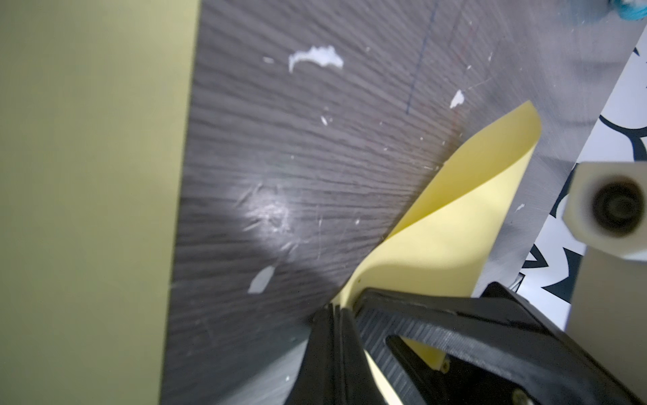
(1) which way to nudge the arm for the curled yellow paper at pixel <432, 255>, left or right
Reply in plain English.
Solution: Measured against the claw, the curled yellow paper at pixel <432, 255> lies right.
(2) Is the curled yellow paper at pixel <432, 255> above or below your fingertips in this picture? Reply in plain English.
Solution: The curled yellow paper at pixel <432, 255> appears above the fingertips in the picture.
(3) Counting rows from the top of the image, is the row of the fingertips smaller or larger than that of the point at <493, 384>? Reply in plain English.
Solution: The row number is smaller for the fingertips.
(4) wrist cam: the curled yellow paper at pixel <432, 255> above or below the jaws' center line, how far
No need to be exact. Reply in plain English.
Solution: For the arm to point straight at the curled yellow paper at pixel <432, 255>, its up/down shift in the gripper's own frame is 2cm up.
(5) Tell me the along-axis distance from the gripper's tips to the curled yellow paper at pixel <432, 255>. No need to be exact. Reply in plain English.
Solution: To be level with the curled yellow paper at pixel <432, 255>, the gripper must still advance 2cm.
